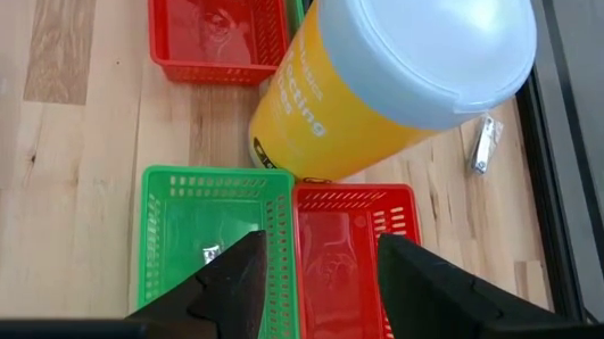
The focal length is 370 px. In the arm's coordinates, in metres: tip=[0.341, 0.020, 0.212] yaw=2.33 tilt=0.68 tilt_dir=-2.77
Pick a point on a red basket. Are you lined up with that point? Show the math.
Red basket: pixel (355, 261)
Where the gripper would land if it went straight down: (221, 267)
Offset right in the picture ≈ 0.128 m
Offset up in the picture ≈ 0.008 m
Picture right, in the arm's axes = (cos(yaw), sin(yaw)) = (cos(2.33), sin(2.33)) = (-0.688, 0.725)
Picture up, in the arm's axes = (-sin(yaw), cos(yaw)) = (-0.725, -0.688)
Move = offset right × picture right + offset up × picture up = 0.128 × (-0.688, 0.725) + 0.008 × (-0.725, -0.688) = (-0.094, 0.087) m
Goal = tip + move = (0.341, 0.020) + (-0.094, 0.087) = (0.247, 0.107) m
Distance to move = √((-0.094)² + 0.087²) = 0.128 m
Lined up (within 0.02 m)? 0.128 ≥ 0.02, so no
